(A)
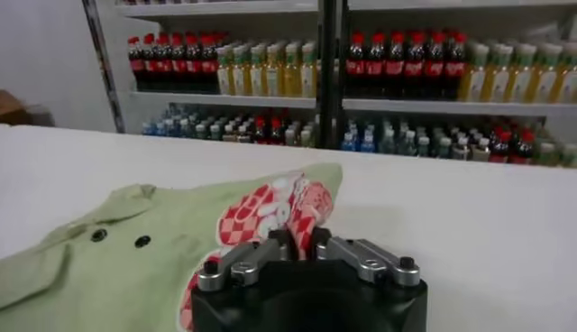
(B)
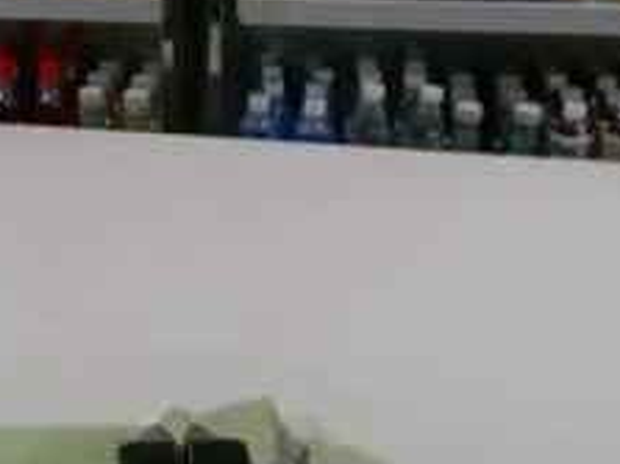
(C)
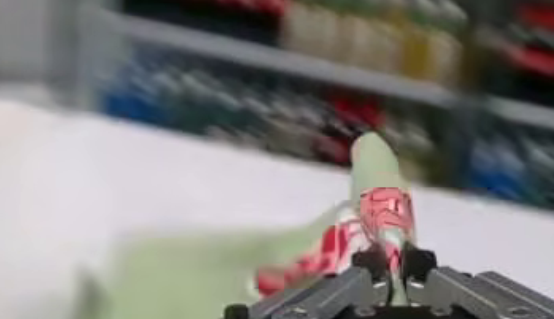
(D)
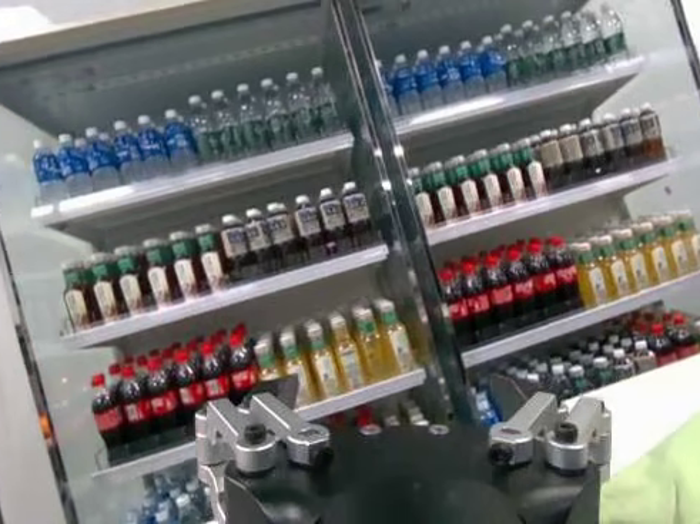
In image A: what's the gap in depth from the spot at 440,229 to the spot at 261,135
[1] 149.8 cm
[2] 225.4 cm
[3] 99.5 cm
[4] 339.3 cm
[3]
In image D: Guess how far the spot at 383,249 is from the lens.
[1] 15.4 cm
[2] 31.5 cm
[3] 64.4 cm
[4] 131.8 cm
[4]
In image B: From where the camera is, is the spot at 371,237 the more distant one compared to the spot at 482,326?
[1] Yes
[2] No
[1]
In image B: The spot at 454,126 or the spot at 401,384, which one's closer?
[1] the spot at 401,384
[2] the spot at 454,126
[1]
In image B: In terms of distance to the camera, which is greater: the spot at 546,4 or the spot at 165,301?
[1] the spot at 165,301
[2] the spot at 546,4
[2]
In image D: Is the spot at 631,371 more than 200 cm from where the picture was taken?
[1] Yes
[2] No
[2]
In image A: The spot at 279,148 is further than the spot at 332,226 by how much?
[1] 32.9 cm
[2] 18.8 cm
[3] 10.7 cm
[2]
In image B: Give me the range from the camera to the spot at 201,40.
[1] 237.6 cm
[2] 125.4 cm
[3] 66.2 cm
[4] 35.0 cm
[2]
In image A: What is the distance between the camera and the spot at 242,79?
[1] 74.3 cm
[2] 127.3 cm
[2]
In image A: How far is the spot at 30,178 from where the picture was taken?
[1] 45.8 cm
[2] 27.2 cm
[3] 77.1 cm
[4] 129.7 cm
[1]
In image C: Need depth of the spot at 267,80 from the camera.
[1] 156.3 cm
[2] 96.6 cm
[1]
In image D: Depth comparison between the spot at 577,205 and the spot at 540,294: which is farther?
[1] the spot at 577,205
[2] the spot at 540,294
[1]
